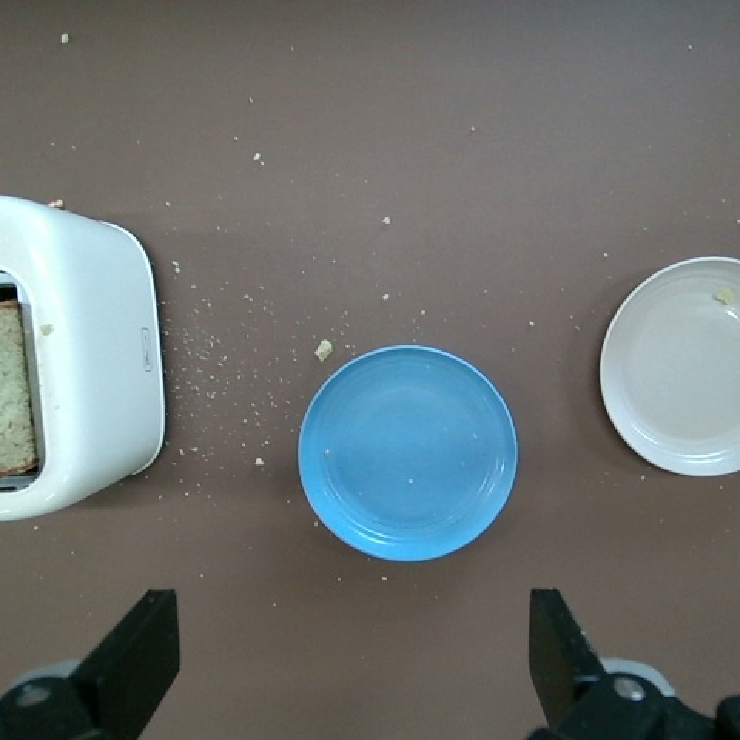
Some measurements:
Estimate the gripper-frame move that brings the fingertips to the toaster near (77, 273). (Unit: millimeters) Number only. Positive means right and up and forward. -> (-210, 112, 258)
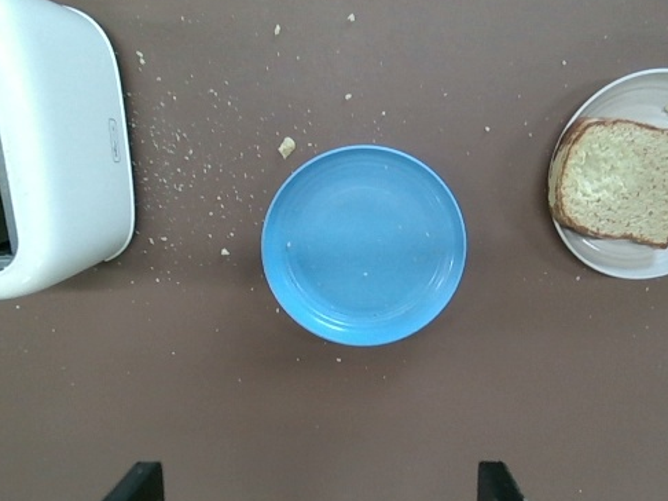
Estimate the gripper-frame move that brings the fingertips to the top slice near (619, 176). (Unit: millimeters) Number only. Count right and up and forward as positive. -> (252, 121, 338)
